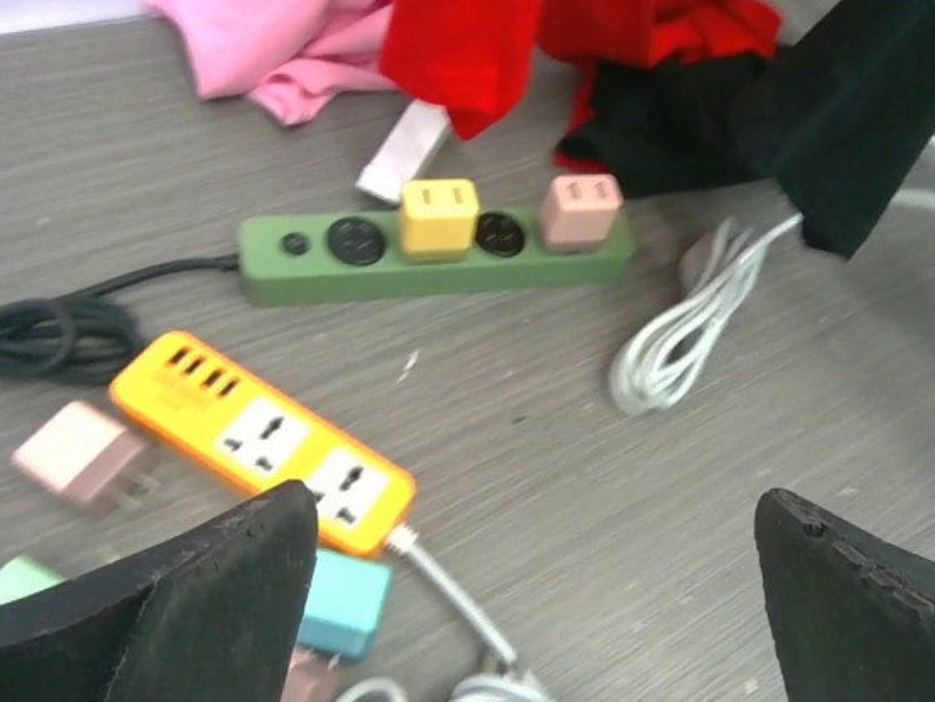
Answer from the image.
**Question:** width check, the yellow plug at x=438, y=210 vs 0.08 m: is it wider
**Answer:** nope

